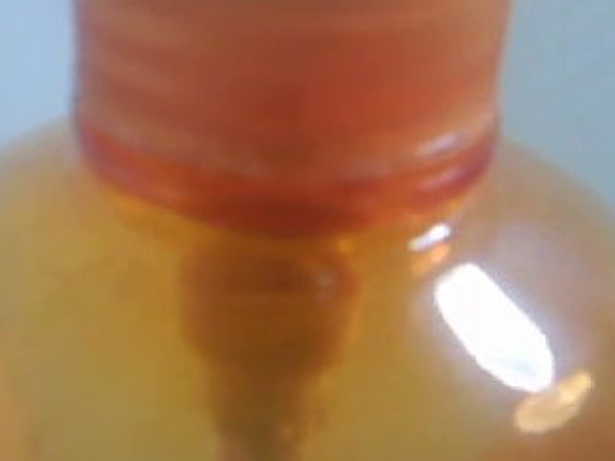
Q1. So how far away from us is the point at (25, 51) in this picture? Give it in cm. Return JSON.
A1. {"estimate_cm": 40.7}

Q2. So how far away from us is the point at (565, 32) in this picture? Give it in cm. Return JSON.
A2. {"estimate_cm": 46.0}

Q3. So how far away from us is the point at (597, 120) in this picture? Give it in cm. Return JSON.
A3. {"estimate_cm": 40.1}

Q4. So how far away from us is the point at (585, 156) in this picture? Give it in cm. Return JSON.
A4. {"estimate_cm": 38.7}

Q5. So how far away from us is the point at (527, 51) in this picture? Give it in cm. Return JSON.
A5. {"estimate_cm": 46.1}

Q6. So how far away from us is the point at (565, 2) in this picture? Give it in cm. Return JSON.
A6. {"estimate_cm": 47.9}

